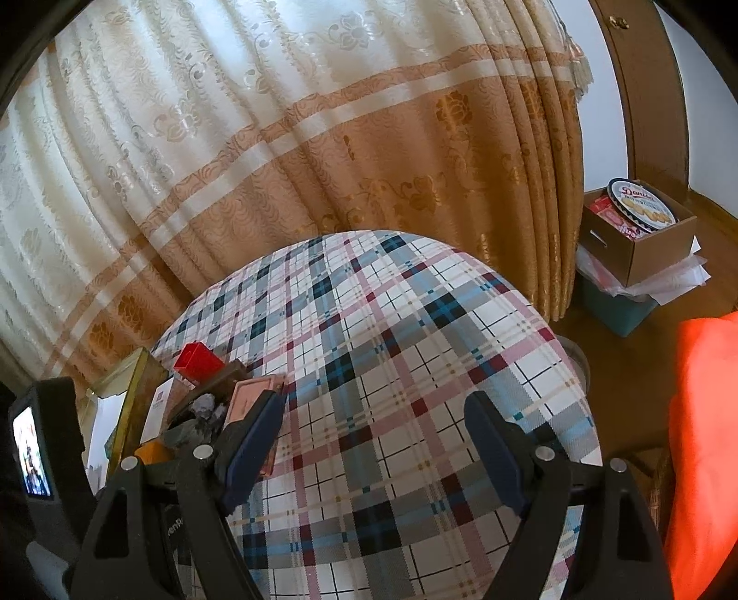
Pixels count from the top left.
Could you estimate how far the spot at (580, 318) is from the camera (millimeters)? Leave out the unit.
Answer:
731
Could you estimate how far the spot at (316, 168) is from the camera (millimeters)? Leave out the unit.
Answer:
401
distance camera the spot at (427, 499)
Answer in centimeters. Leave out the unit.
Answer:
10.8
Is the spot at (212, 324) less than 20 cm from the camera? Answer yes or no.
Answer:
no
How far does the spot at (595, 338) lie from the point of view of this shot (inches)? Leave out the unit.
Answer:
26.3
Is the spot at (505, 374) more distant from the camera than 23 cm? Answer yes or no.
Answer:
no
